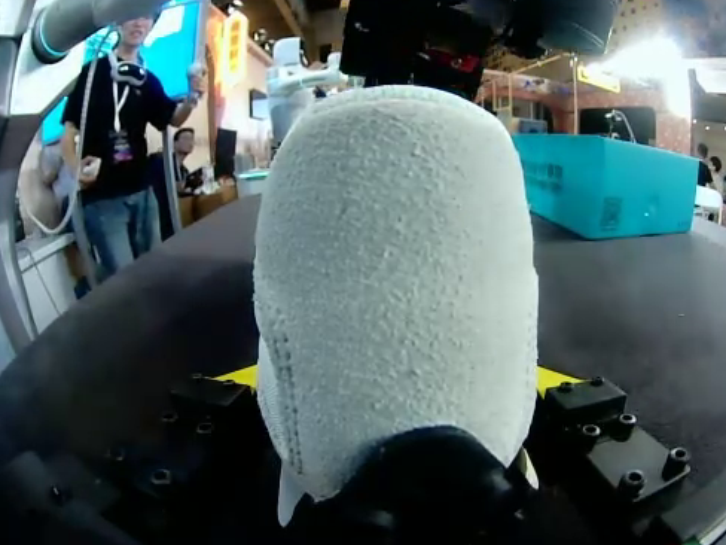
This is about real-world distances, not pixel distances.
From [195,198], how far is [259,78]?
4684mm

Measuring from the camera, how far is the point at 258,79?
4.899 meters

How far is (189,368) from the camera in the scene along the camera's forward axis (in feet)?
0.571

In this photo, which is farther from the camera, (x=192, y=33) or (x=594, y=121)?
(x=594, y=121)

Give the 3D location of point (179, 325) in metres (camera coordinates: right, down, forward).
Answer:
(-0.151, 0.045, 0.222)

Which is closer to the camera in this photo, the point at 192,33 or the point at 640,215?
the point at 640,215

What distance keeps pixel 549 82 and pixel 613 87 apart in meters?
1.336

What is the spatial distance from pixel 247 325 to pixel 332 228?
18.8 centimetres

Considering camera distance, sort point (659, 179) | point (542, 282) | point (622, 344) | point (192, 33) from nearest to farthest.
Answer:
point (622, 344), point (542, 282), point (659, 179), point (192, 33)

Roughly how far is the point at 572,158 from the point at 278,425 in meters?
0.462

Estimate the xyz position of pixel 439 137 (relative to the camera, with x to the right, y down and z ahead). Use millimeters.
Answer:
(15, -26, 56)

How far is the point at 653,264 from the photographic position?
247mm

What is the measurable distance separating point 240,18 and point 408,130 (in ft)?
18.780

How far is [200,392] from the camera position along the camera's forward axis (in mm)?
78

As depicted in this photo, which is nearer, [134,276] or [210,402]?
[210,402]

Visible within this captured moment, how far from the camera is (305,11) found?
4.860 metres

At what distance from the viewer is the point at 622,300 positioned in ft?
0.653

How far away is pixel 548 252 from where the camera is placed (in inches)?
12.38

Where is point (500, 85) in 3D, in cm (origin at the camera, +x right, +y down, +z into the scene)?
(271.6, -377.9, 507.2)

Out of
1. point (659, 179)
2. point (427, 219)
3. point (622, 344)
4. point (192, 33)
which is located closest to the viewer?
point (427, 219)

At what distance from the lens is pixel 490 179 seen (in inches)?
2.34

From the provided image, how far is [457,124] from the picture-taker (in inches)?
2.24

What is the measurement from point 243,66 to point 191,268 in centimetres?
515.8
